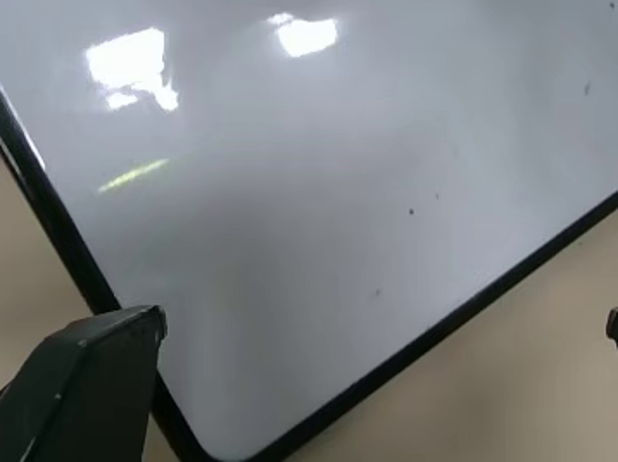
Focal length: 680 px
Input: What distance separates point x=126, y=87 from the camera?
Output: 14 cm
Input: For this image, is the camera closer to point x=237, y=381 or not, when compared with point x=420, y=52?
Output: yes
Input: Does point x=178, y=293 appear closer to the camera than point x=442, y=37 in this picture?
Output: yes
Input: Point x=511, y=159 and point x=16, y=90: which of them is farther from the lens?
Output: point x=511, y=159
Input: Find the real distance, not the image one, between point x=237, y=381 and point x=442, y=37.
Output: 10 cm
